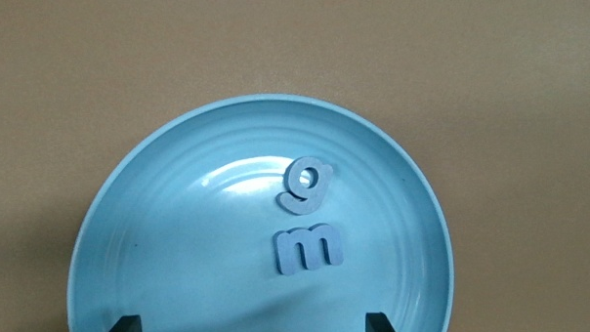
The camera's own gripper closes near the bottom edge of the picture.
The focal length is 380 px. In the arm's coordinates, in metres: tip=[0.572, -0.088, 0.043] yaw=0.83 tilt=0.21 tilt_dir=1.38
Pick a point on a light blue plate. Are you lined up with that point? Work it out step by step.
Light blue plate: at (176, 252)
Spot straight below the gripper: (245, 290)
Error right in the image ≈ -0.036 m
Error up in the image ≈ 0.023 m
Image right, in the arm's axes = (cos(yaw), sin(yaw)) = (cos(0.83), sin(0.83)) = (0.675, 0.738)
Image up, in the arm's axes = (-sin(yaw), cos(yaw)) = (-0.738, 0.675)
Move = error right × image right + error up × image up = -0.036 × (0.675, 0.738) + 0.023 × (-0.738, 0.675) = (-0.041, -0.011) m
Goal = tip + move = (0.572, -0.088) + (-0.041, -0.011) = (0.531, -0.099) m
Distance to move = √((-0.041)² + (-0.011)²) = 0.042 m
Lined up (within 0.02 m)? 0.042 ≥ 0.02, so no
